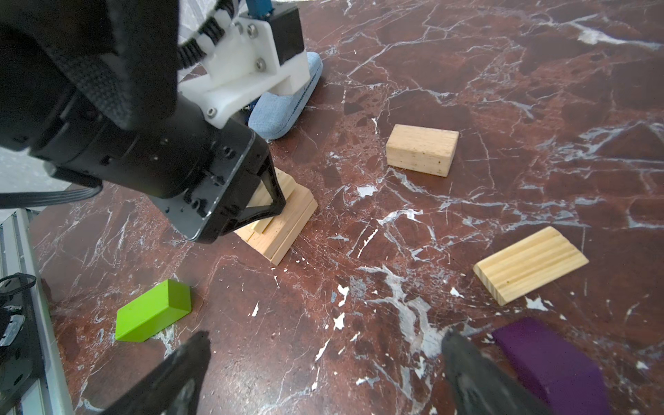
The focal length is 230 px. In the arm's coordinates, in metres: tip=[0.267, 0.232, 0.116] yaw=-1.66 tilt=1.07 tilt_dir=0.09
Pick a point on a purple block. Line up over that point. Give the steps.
Purple block: pixel (550, 359)
Spot straight below the gripper: (364, 356)
Gap right in the image ≈ 0.111 m
Gap up in the image ≈ -0.005 m
Image right, in the arm's axes = (cos(yaw), sin(yaw)) = (cos(-1.66), sin(-1.66)) = (-0.089, -0.996)
Image up, in the arm's axes = (-sin(yaw), cos(yaw)) = (0.996, -0.089)
Move = gap right × image right + gap up × image up = 0.111 × (-0.089, -0.996) + (-0.005) × (0.996, -0.089) = (-0.015, -0.110) m
New position = tip + move = (0.267, 0.232) + (-0.015, -0.110) = (0.252, 0.122) m
Length of the move = √((-0.015)² + (-0.110)²) = 0.111 m
Lined up to begin with (within 0.02 m)? 0.111 ≥ 0.02, so no
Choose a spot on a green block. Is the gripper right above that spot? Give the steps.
Green block: pixel (152, 310)
Spot straight below the gripper: (364, 356)
Gap right in the image ≈ -0.195 m
Gap up in the image ≈ 0.039 m
Image right, in the arm's axes = (cos(yaw), sin(yaw)) = (cos(-1.66), sin(-1.66)) = (-0.089, -0.996)
Image up, in the arm's axes = (-sin(yaw), cos(yaw)) = (0.996, -0.089)
Move = gap right × image right + gap up × image up = -0.195 × (-0.089, -0.996) + 0.039 × (0.996, -0.089) = (0.056, 0.191) m
New position = tip + move = (0.267, 0.232) + (0.056, 0.191) = (0.323, 0.423) m
Length of the move = √(0.056² + 0.191²) = 0.199 m
Lined up (within 0.02 m)? 0.199 ≥ 0.02, so no
